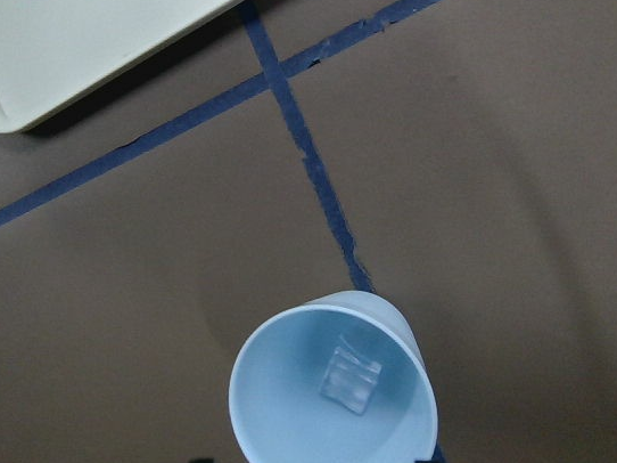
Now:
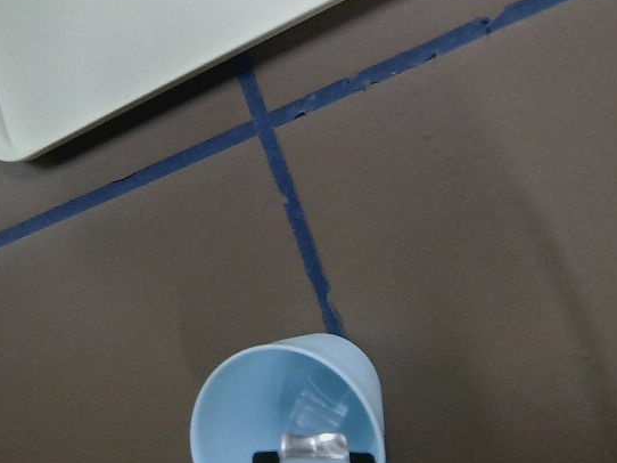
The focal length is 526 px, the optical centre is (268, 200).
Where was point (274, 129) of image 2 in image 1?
[288, 80]
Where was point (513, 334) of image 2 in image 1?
[553, 279]
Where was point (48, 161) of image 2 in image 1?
[46, 131]
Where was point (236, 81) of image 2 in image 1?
[243, 31]
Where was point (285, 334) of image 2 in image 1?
[313, 295]
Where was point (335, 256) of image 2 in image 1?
[360, 210]
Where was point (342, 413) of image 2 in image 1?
[376, 370]
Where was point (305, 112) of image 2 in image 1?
[320, 59]
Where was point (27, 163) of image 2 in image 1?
[24, 134]
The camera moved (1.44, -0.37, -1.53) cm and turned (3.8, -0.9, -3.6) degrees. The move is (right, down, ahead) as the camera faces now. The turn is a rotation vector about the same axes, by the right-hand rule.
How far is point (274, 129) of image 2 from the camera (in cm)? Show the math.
In image 1: (288, 80)
Lens distortion: small
Corrected for the turn = (288, 80) rotated by (-3.8, 0.9, 3.6) degrees = (302, 118)
Disparity in x = 302 - 274 = 28 px
Pixels from centre = 302 - 268 = 34 px
Depth = (focal length × move right - pixels from centre × move ahead) / disparity = (526 × 1.44 - 34 × (-1.53)) / 28 = (757.44 - (-52.02)) / 28 = 809.46 / 28 = 28.9 cm
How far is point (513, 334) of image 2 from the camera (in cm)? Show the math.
In image 1: (553, 279)
Lens distortion: small
Corrected for the turn = (553, 279) rotated by (-3.8, 0.9, 3.6) degrees = (561, 334)
Disparity in x = 561 - 513 = 48 px
Pixels from centre = 561 - 268 = 293 px
Depth = (focal length × move right - pixels from centre × move ahead) / disparity = (526 × 1.44 - 293 × (-1.53)) / 48 = (757.44 - (-448.29)) / 48 = 1205.73 / 48 = 25.1 cm
